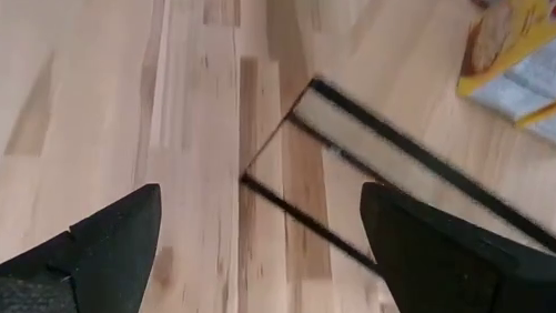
> wrist view, fingers at the yellow box near (521, 68), up or down? Use a full sentence.
Pointing the TCP at the yellow box near (521, 68) means moving it in the image up.
> How much do the fingers need to go left or right to get in line with the yellow box near (521, 68)? Use a full sentence.
The TCP must translate sideways to align with the yellow box near (521, 68), by 15.4 cm to the right.
> remaining fingertip advance to the yellow box near (521, 68)? Use a full sentence.
In the pointing direction, the distance still to close between the jaws and the yellow box near (521, 68) is 10.8 cm.
